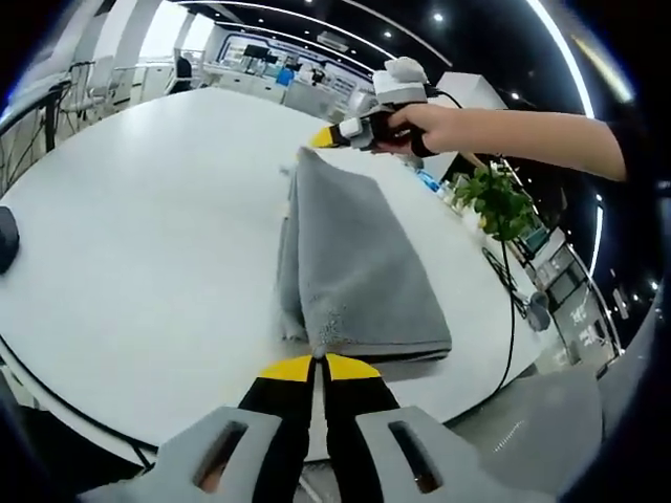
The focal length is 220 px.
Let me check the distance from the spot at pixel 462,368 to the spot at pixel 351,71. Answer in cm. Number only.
700.4

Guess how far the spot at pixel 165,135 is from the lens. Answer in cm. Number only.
27.0

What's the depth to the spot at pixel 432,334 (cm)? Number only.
18.4

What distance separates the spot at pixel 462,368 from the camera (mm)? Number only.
215

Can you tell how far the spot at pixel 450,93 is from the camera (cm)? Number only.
256.4

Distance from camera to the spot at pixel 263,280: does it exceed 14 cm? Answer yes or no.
Yes

